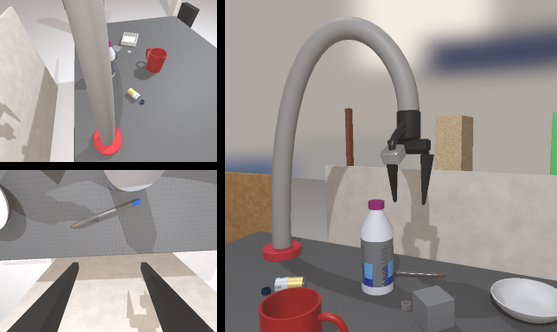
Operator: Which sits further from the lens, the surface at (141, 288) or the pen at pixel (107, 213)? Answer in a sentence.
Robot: In terms of distance to the camera, between the pen at pixel (107, 213) and the surface at (141, 288) the larger belongs to the surface at (141, 288).
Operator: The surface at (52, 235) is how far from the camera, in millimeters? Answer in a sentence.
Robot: The camera sees the surface at (52, 235) at a depth of 251 millimetres.
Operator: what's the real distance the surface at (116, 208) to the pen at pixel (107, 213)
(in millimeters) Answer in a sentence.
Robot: The surface at (116, 208) and the pen at pixel (107, 213) sit about 19 millimetres from each other.
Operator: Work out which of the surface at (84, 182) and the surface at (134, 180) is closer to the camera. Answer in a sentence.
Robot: Of the surface at (84, 182) and the surface at (134, 180), the shallower in depth is the surface at (134, 180).
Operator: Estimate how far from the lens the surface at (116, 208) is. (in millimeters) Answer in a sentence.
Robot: The camera depth at the surface at (116, 208) is 217 millimetres.
